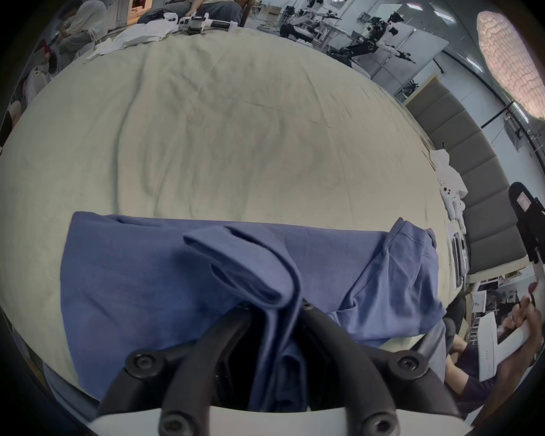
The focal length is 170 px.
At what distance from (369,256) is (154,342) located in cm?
21.8

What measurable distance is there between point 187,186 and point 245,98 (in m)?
0.167

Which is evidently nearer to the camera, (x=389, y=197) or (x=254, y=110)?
(x=254, y=110)

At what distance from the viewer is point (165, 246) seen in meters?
0.113

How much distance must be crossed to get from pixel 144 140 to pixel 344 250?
24.3 cm

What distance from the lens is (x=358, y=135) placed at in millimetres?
282

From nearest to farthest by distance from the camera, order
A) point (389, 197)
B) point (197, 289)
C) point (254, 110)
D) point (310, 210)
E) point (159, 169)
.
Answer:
point (197, 289) < point (159, 169) < point (310, 210) < point (254, 110) < point (389, 197)

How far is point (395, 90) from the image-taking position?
167.2 cm

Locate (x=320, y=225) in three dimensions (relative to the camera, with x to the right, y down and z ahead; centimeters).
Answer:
(5.1, 0.8, 17.5)

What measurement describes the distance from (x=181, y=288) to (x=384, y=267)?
0.635ft

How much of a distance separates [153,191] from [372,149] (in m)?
0.358

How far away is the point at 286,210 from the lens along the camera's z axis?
0.167m

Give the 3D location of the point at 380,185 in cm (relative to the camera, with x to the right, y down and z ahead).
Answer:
(18.0, -5.6, 24.6)

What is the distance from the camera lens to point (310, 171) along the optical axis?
19.7cm

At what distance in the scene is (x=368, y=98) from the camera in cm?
43.4

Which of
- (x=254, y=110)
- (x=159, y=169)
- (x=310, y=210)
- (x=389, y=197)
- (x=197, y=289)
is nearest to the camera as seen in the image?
(x=197, y=289)

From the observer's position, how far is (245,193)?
0.158 m

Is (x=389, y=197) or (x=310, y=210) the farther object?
(x=389, y=197)

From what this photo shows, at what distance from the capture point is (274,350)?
0.074 m

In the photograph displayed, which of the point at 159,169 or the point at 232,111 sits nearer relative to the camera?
the point at 159,169

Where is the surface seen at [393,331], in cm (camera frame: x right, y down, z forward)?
(13.3, 12.5, 12.9)

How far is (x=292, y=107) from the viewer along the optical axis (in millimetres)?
239

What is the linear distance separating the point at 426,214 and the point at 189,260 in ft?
1.535
